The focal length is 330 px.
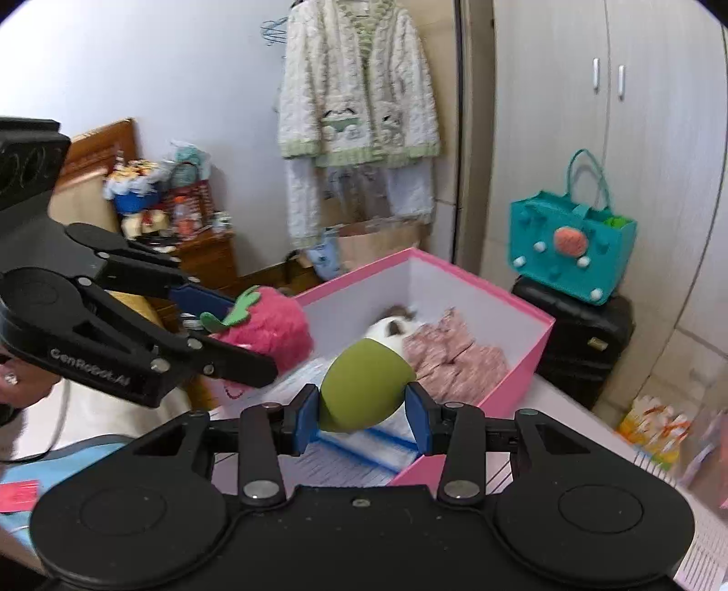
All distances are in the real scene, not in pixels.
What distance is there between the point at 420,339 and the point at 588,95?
2.762ft

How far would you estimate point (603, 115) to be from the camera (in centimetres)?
58.9

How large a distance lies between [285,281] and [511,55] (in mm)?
1546

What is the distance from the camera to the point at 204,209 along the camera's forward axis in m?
1.243

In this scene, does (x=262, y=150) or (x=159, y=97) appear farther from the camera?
(x=262, y=150)

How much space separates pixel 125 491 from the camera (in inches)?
1.83

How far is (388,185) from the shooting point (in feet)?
4.211

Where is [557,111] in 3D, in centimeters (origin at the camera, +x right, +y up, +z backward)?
(53.9, 55.9, -68.6)

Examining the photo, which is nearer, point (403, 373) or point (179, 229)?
point (403, 373)

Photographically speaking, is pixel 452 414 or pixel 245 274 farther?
pixel 245 274

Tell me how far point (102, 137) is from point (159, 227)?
20.41 inches

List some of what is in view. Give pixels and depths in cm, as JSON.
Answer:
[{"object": "green egg-shaped toy", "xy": [364, 391], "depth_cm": 13.6}]

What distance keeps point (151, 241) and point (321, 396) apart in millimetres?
1291

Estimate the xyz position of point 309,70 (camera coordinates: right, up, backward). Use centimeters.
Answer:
(-15.0, 73.4, -81.1)

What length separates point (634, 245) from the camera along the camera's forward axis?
2.231ft

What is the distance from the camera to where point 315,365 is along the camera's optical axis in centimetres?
39.9

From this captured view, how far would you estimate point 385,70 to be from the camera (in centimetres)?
90.9

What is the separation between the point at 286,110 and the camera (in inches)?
34.55
